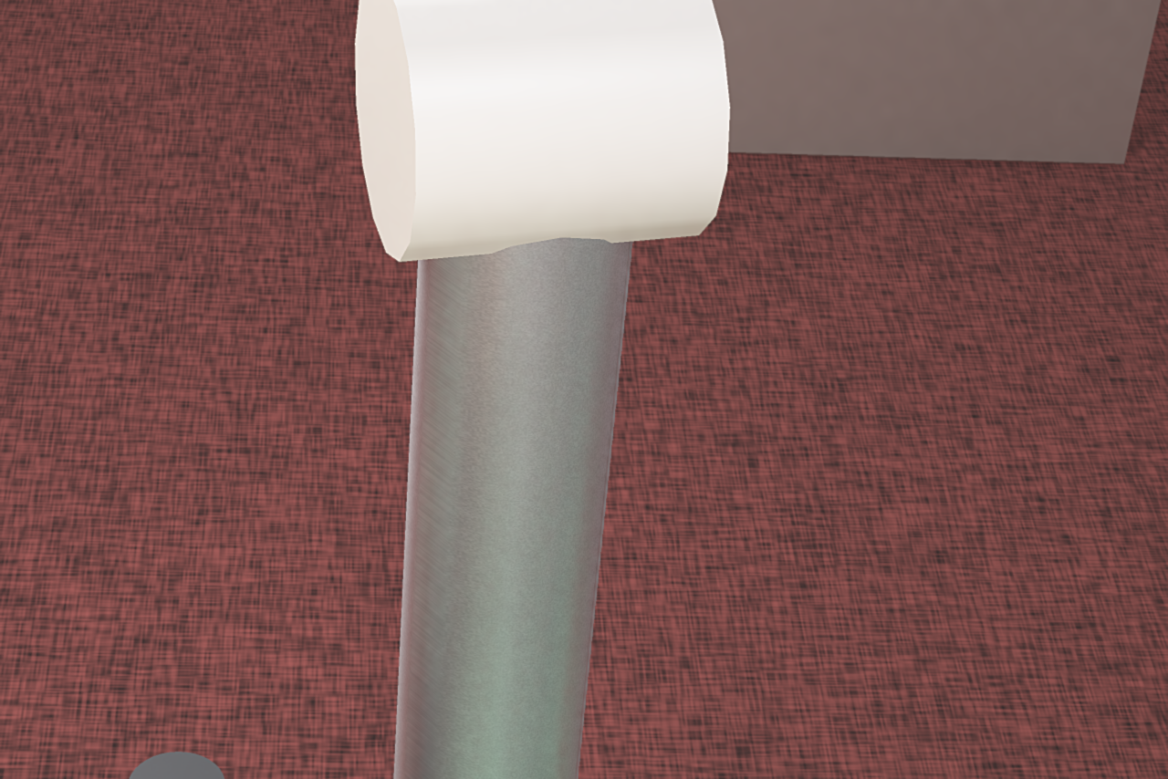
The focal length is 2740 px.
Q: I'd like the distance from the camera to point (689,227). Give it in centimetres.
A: 73.3 centimetres
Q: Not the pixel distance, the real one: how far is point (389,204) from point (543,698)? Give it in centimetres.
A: 17.7 centimetres
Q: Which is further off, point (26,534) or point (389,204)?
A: point (26,534)
